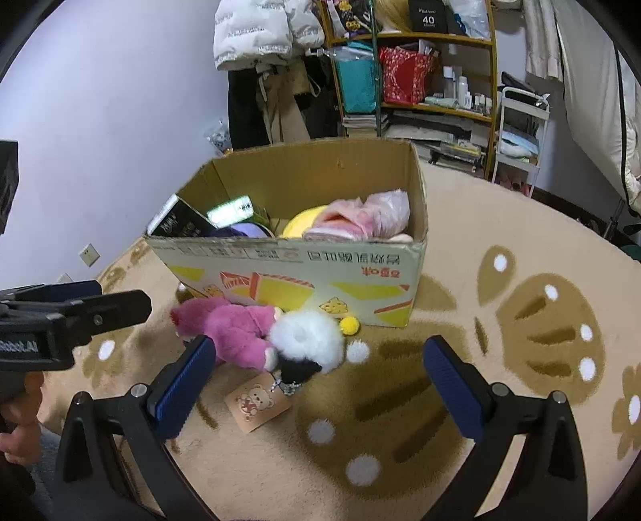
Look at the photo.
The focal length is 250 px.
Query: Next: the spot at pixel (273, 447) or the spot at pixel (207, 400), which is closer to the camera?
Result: spot at pixel (273, 447)
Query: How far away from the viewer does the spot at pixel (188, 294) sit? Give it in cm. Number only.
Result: 28.4
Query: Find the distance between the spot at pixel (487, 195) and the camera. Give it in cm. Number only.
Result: 32.4
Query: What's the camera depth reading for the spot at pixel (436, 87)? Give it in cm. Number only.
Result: 77.5
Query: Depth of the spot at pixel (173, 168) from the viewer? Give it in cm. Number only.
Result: 103.4
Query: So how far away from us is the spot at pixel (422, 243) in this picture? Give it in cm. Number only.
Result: 13.2
